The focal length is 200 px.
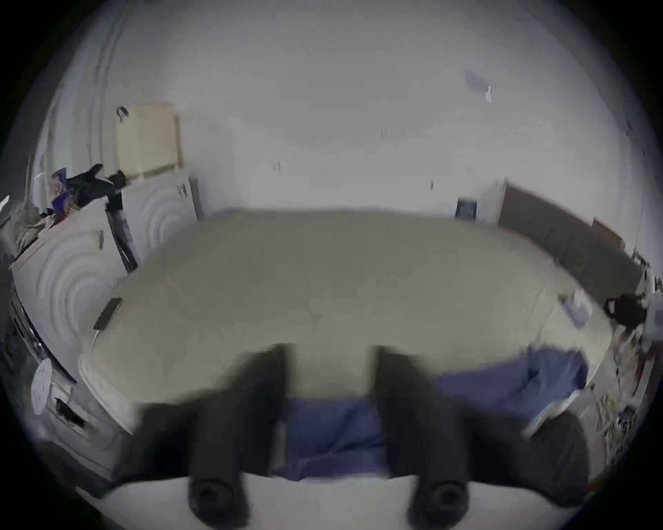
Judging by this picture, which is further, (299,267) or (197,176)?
(197,176)

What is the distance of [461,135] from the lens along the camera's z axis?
34.55 inches

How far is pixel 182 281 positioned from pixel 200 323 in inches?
9.14

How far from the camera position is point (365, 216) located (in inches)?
42.57

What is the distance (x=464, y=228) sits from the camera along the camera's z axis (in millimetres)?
990

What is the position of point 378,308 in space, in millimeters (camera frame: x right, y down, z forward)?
(110, 101, 442)

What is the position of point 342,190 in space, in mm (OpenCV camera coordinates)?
(64, -463, 1138)

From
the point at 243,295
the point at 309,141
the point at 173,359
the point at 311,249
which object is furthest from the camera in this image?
the point at 309,141

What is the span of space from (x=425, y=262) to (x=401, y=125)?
2.820 feet

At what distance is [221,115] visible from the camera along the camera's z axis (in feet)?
2.918

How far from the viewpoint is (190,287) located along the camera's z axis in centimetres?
49.0

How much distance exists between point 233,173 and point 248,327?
1145 mm

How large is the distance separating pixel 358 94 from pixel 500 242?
1.162 meters

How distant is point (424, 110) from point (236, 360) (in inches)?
56.08

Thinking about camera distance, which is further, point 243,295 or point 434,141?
point 434,141

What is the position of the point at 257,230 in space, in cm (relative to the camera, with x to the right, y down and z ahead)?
(-35.5, -17.0, 87.8)

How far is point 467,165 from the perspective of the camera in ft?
3.189

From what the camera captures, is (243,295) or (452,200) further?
(452,200)

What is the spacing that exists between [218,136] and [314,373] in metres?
1.431

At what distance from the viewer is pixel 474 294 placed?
1.557 ft

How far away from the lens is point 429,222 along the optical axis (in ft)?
3.395

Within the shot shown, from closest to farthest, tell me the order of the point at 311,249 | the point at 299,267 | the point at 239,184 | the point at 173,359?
1. the point at 173,359
2. the point at 299,267
3. the point at 311,249
4. the point at 239,184

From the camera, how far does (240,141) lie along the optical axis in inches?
39.24
